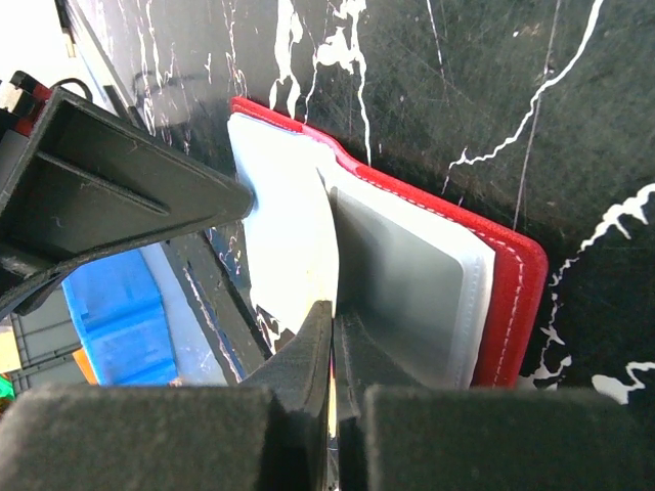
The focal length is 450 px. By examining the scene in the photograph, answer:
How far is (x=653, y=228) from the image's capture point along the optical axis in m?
0.073

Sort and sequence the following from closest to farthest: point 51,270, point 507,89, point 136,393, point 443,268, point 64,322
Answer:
point 136,393 < point 507,89 < point 443,268 < point 51,270 < point 64,322

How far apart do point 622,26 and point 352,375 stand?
0.073 m

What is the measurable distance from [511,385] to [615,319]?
3.1 centimetres

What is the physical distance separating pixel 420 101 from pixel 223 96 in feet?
0.449

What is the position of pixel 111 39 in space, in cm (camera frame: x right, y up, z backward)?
(-20.0, 19.1, -41.4)

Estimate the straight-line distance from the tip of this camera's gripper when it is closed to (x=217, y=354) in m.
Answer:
0.284

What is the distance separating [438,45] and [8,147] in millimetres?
155

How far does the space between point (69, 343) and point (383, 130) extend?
104.01 inches

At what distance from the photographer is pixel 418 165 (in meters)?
0.117

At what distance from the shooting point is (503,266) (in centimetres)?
9.6

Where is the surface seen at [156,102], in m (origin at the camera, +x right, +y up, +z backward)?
(-0.128, 0.107, -0.336)

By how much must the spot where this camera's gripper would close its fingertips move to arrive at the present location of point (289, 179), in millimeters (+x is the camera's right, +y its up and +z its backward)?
(-17, 46, -21)

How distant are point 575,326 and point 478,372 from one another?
0.029m

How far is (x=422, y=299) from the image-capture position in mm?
120

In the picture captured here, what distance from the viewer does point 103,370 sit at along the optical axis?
642mm

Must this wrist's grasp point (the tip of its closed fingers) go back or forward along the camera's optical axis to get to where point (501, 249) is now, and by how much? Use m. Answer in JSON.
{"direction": "back", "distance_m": 0.053}

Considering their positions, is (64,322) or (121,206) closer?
(121,206)

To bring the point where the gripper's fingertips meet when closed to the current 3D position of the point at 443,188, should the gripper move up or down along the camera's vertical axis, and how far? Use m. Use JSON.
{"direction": "up", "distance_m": 0.035}

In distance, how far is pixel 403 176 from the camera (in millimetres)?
123

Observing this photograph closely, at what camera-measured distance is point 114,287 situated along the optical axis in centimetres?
62.8

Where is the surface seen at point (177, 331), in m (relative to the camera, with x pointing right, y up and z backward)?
(-0.204, -0.118, -0.608)

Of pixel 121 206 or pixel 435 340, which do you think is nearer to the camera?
pixel 435 340

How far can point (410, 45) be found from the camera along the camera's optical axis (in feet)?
0.351

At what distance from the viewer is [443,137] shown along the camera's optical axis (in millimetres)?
107

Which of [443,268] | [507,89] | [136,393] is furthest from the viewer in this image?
[443,268]

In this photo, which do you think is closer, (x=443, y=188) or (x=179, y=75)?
(x=443, y=188)
